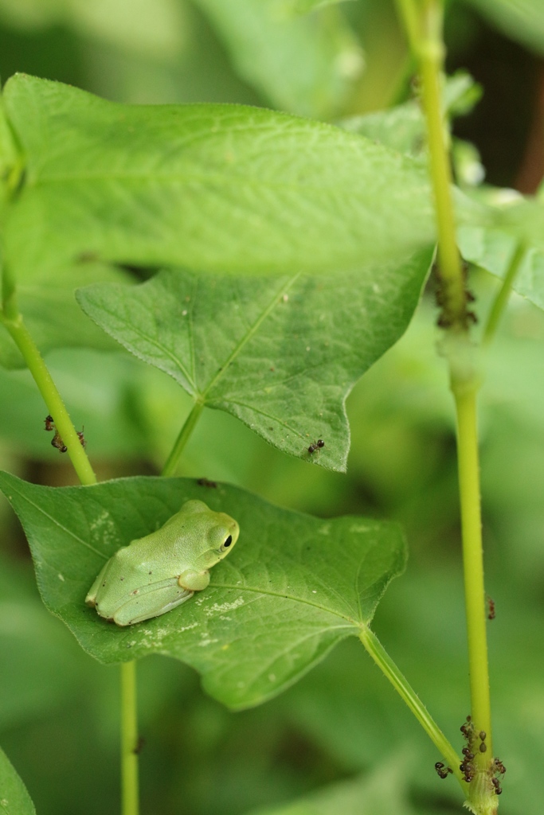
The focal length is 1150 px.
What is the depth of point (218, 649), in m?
0.150
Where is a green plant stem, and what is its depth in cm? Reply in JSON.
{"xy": [471, 555], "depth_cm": 15.4}
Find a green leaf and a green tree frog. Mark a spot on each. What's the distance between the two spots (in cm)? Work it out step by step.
Green leaf: pixel (266, 343), depth ≈ 17.0 cm
Green tree frog: pixel (163, 566), depth ≈ 18.1 cm
Gap in the image plane ≈ 3.8 cm
Depth gap = 18.1 - 17.0 = 1.1 cm
Distance = √(gap in the image plane² + depth gap²) = √(3.8² + 1.1²) = 4.0 cm
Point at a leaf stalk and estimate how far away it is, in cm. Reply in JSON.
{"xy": [411, 701], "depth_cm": 15.7}
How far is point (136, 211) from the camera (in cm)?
13.0
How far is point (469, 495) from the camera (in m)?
0.153
